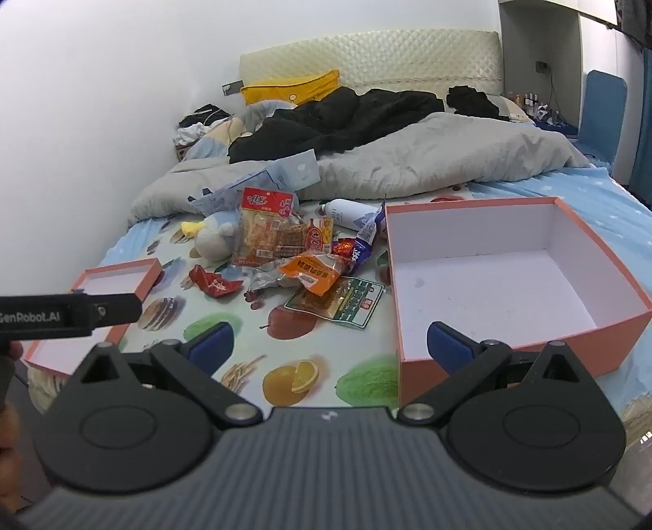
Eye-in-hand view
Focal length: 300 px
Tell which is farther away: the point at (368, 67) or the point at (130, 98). point at (368, 67)
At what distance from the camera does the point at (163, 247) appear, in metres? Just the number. 0.73
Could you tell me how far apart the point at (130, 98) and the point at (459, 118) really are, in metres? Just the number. 1.69
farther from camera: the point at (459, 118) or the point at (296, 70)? point at (296, 70)
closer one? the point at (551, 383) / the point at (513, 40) point at (551, 383)
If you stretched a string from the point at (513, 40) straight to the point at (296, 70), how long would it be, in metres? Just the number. 1.53
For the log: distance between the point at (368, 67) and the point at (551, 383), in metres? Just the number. 2.05
